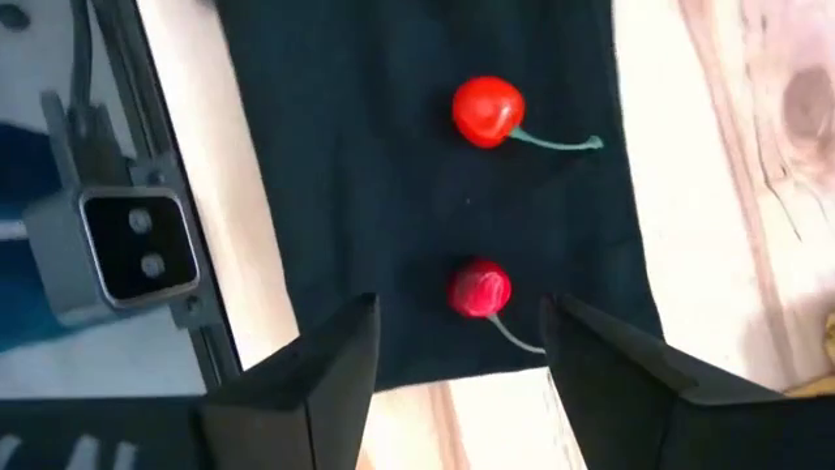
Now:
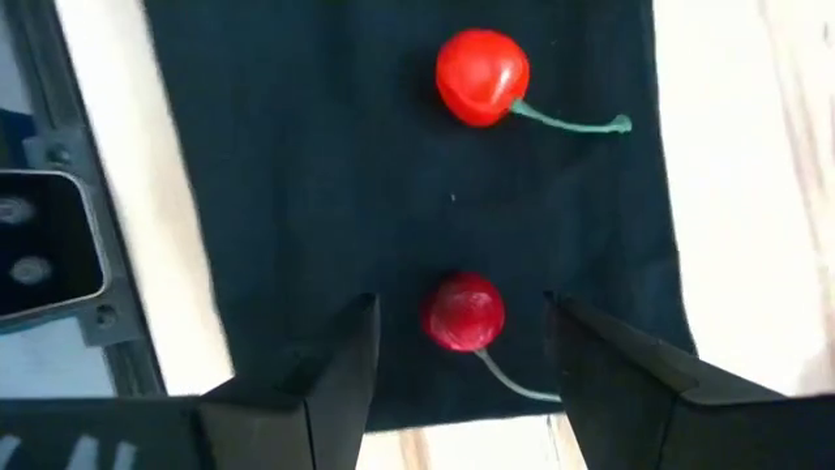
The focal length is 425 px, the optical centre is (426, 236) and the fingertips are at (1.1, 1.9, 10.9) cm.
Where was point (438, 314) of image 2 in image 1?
[459, 288]
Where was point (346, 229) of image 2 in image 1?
[386, 226]
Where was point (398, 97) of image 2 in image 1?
[423, 126]
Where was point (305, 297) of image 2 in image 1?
[357, 279]
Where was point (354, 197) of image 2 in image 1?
[392, 202]
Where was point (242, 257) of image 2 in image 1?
[306, 250]
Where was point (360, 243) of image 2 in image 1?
[398, 237]
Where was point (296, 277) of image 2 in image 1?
[349, 263]
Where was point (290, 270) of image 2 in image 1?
[344, 258]
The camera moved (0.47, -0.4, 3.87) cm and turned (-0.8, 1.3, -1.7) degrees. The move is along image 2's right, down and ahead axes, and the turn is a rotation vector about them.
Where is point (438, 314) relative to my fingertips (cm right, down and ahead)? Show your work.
Same point in image 1: (459, 288)
Lens distortion: small
Corrected for the turn = (459, 288) rotated by (0.8, -1.3, 1.7) degrees = (448, 283)
Disparity in y = 283 - 314 = -31 px
Pixels from centre = 283 - 236 = 47 px
Depth = (focal length · move down - pixels from centre · move ahead) / disparity = (425 · (-0.4) - 47 · 3.87) / (-31) = (-170 - 181.89) / (-31) = -351.89 / (-31) = 11.4 cm
Right of the camera = (x - centre x) · depth / focal length = (438 - 426) · 11.4 / 425 = 0.3 cm
Down from the camera = (y - centre y) · depth / focal length = (314 - 236) · 11.4 / 425 = 2.1 cm
From the fingertips = (right, down, depth) - fingertips = (0.3, 2.1, 11.4) - (1.1, 1.9, 10.9) = (-0.8, 0.2, 0.5) cm
Is that point where the fingertips would close? yes
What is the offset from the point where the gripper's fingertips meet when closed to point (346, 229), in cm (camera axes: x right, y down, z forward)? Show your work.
Same point in image 1: (386, 226)
Lens distortion: small
Corrected for the turn = (386, 226) rotated by (0.8, -1.3, 1.7) degrees = (377, 219)
Disparity in x = 377 - 346 = 31 px
Pixels from centre = 377 - 426 = -49 px
Depth = (focal length · move right - pixels from centre · move ahead) / disparity = (425 · 0.47 - (-49) · 3.87) / 31 = (199.75 - (-189.63)) / 31 = 389.38 / 31 = 12.6 cm
Right of the camera = (x - centre x) · depth / focal length = (346 - 426) · 12.6 / 425 = -2.4 cm
Down from the camera = (y - centre y) · depth / focal length = (229 - 236) · 12.6 / 425 = -0.2 cm
From the fingertips = (right, down, depth) - fingertips = (-2.4, -0.2, 12.6) - (1.1, 1.9, 10.9) = (-3.5, -2.1, 1.7) cm
Is that point where the fingertips would close? no
